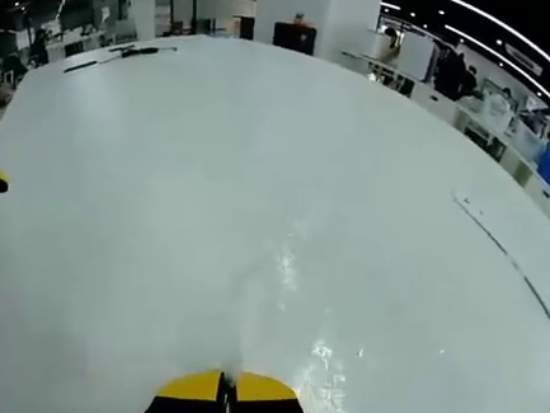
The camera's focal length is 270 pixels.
(1) Please tell me the depth of the surface at <379, 206> as seen from the camera. A rough figure will do.
Solution: About 0.27 m
(2) What depth would a depth sensor at the camera report for the surface at <147, 48>? A rough figure will do.
Solution: About 0.77 m
(3) distance camera the surface at <432, 319>
A rough figure will do.
Solution: About 0.18 m
(4) Distance of the surface at <147, 48> relative to the surface at <407, 352>? A rough figure will do.
Solution: About 1.06 m
(5) In this picture, how far from the camera is the surface at <407, 352>? A rough figure will do.
Solution: About 0.15 m
(6) Give me the range from the camera to the surface at <153, 212>. A rough figure will do.
Solution: About 0.20 m
(7) I'm trying to tell which is farther from the camera, the surface at <184, 299> or the surface at <449, 304>.
Solution: The surface at <449, 304>
(8) Estimate the true distance between the surface at <153, 212> and the surface at <379, 206>. A rough figure will do.
Solution: About 0.22 m
